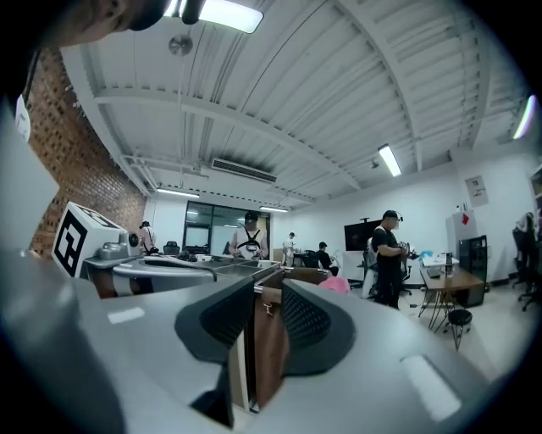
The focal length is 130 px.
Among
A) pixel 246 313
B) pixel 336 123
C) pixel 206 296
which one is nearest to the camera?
pixel 206 296

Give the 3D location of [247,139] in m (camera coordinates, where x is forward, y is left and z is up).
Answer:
(2.382, 0.441, 1.345)

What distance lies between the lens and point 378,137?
1970 millimetres

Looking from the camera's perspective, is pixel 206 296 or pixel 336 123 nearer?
pixel 206 296

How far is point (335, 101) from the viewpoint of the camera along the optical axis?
1.51 m

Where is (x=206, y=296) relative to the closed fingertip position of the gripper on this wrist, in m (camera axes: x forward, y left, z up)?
(-0.051, 0.026, 0.006)

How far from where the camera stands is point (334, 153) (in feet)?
8.49

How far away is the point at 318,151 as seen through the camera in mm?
2590

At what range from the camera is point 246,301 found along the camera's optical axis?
85mm

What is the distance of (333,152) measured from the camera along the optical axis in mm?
2565

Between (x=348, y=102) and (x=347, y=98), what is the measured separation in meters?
0.08

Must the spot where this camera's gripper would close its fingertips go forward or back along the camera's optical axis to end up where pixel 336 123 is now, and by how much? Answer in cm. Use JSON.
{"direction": "forward", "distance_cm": 178.4}

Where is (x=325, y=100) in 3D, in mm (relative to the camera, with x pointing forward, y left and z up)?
(1531, -848, 1615)

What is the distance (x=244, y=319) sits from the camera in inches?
3.23

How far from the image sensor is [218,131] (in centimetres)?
216.6

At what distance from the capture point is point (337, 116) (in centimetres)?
176.0

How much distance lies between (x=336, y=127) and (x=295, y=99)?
0.94m

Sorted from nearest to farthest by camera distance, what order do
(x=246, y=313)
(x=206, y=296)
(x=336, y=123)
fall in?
(x=206, y=296), (x=246, y=313), (x=336, y=123)

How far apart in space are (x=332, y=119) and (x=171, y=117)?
283.0 centimetres

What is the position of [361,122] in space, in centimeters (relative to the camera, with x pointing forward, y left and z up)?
(176.5, -163.3, 150.7)

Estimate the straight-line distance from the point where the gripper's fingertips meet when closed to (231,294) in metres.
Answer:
0.04

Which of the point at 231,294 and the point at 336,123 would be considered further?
the point at 336,123

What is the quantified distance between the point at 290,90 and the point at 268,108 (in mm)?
432

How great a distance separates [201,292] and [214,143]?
298.0cm

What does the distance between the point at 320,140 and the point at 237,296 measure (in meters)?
2.82

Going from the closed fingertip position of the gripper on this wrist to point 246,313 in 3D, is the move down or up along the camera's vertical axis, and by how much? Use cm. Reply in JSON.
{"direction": "down", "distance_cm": 3.2}
